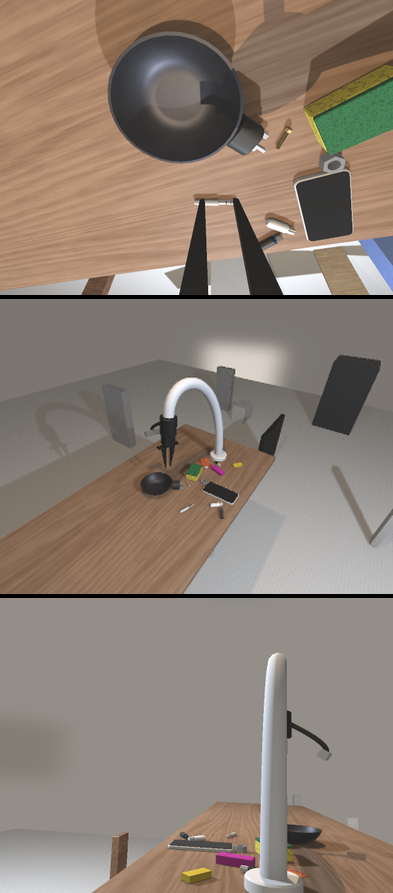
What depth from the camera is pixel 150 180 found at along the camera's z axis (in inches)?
12.44

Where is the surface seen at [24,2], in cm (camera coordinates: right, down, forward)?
(-17.3, -14.5, 19.8)

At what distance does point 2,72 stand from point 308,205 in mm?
456

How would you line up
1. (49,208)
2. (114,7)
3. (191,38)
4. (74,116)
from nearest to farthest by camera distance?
(191,38), (114,7), (74,116), (49,208)

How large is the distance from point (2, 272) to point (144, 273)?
2.234 metres

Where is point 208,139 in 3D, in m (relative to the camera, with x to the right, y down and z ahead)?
(0.015, -0.009, 0.244)

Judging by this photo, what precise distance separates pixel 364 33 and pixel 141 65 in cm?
22.4

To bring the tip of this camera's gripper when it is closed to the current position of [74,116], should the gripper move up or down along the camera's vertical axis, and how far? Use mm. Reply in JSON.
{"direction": "up", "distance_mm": 79}

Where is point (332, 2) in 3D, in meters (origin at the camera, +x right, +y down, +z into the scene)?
(0.125, -0.134, 0.183)

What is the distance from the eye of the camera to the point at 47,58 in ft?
0.740

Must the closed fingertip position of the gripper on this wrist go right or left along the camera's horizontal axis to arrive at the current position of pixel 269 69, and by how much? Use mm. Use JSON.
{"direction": "right", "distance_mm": 64}

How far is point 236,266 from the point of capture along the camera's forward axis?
196.6 centimetres

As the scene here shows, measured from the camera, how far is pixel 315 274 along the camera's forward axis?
7.167 ft

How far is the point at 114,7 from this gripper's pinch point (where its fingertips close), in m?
0.209

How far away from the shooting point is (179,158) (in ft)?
0.805

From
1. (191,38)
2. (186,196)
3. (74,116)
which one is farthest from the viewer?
(186,196)

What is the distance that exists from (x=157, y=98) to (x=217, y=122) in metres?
0.078

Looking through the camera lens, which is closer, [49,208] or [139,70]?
[139,70]

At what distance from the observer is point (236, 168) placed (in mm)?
293

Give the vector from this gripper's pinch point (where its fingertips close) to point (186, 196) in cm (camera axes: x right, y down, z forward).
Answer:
(-3.3, 4.3, 18.7)

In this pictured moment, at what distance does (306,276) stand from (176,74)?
9.175 ft

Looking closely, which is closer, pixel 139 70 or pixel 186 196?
pixel 139 70

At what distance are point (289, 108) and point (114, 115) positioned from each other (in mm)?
204

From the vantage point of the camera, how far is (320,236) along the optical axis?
350mm

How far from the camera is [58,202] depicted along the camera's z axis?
0.359 m

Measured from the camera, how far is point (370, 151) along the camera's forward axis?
263 mm
